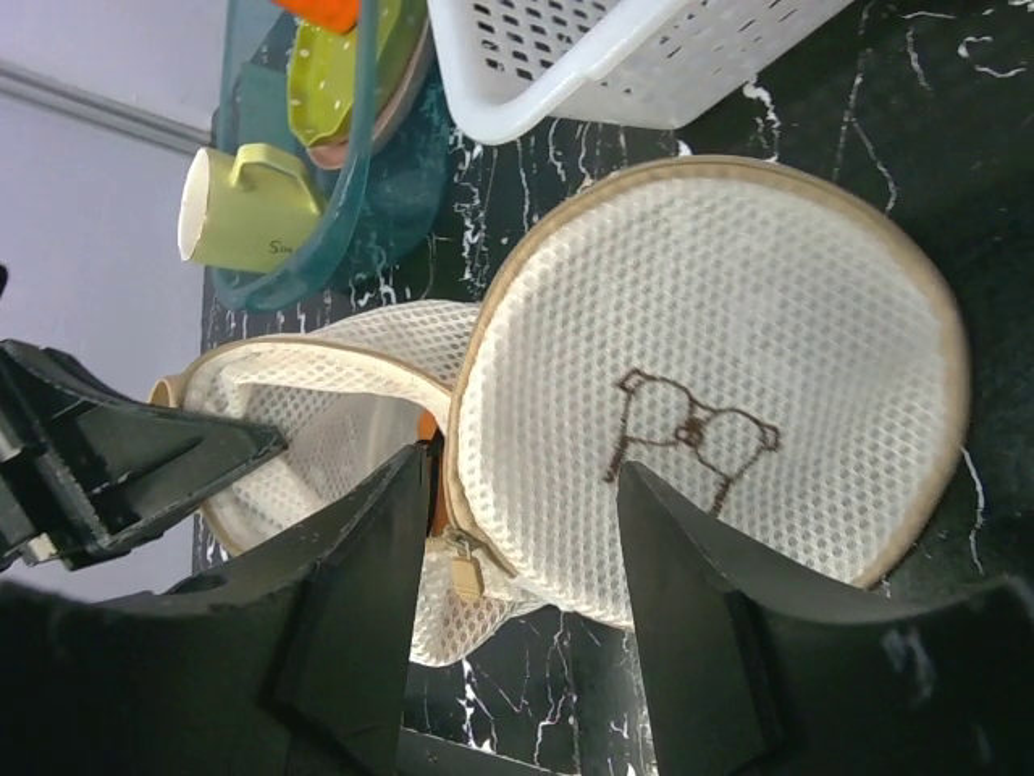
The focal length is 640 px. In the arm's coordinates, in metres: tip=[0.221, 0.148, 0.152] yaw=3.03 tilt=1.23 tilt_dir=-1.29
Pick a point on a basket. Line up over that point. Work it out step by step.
Basket: at (666, 52)
Going straight down, the gripper lands at: (791, 488)
Offset right in the image ≈ 0.004 m
Offset up in the image ≈ 0.147 m
Image right, in the arm's axes = (cos(yaw), sin(yaw)) = (cos(3.03), sin(3.03)) = (-0.994, 0.111)
Image up, in the arm's axes = (-sin(yaw), cos(yaw)) = (-0.111, -0.994)
Move = offset right × image right + offset up × image up = 0.004 × (-0.994, 0.111) + 0.147 × (-0.111, -0.994) = (-0.020, -0.146) m
Goal = tip + move = (0.221, 0.148) + (-0.020, -0.146) = (0.201, 0.002) m
Distance to move = √((-0.020)² + (-0.146)²) = 0.147 m
Lined up before moving (within 0.02 m)? 0.147 ≥ 0.02, so no
